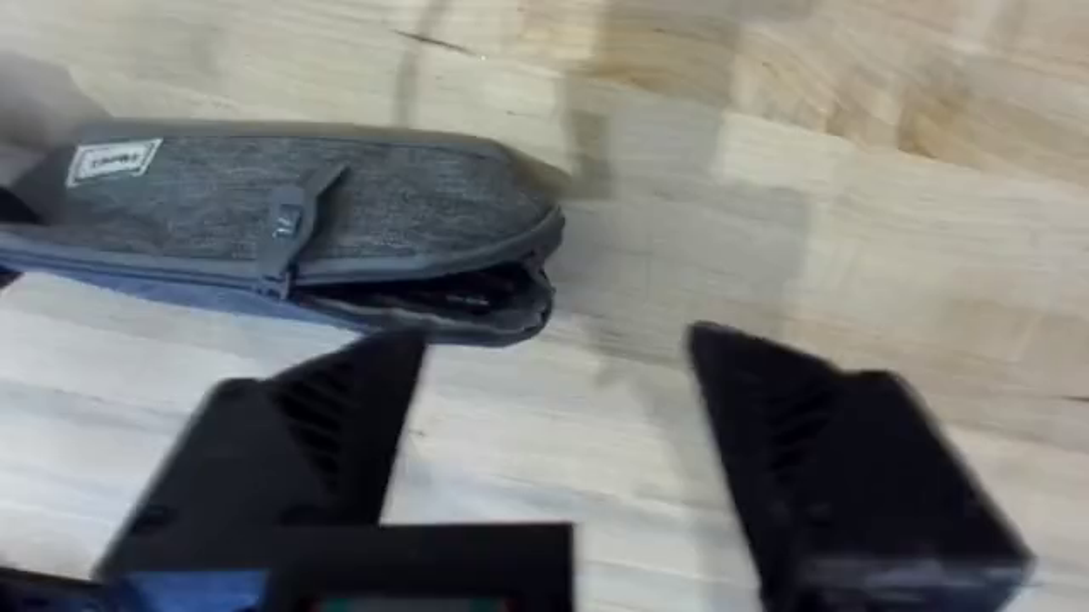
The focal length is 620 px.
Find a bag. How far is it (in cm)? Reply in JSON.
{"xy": [364, 230], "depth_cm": 22.7}
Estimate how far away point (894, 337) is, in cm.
32.9
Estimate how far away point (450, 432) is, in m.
0.357
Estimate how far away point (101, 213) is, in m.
0.240
